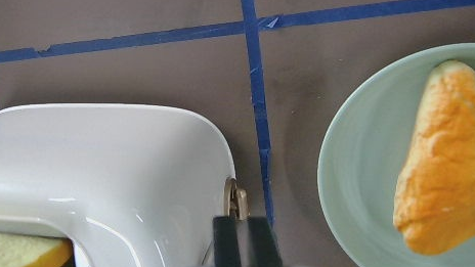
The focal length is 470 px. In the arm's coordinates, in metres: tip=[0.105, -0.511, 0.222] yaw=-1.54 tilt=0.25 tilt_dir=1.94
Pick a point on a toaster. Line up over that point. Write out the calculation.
Toaster: at (130, 182)
Where the gripper would land: (285, 101)
Gap right in the image ≈ -0.076 m
Gap up in the image ≈ -0.018 m
Image right, in the arm's axes = (cos(yaw), sin(yaw)) = (cos(-1.54), sin(-1.54)) = (0.031, -1.000)
Image up, in the arm's axes = (-sin(yaw), cos(yaw)) = (1.000, 0.031)
Move = gap right * image right + gap up * image up = -0.076 * (0.031, -1.000) + (-0.018) * (1.000, 0.031) = (-0.020, 0.075) m
Target = tip + move = (0.105, -0.511) + (-0.020, 0.075) = (0.085, -0.436) m
Distance to move = sqrt((-0.020)^2 + 0.075^2) = 0.078 m
Lined up before the move (within 0.02 m)? 0.078 >= 0.02, so no
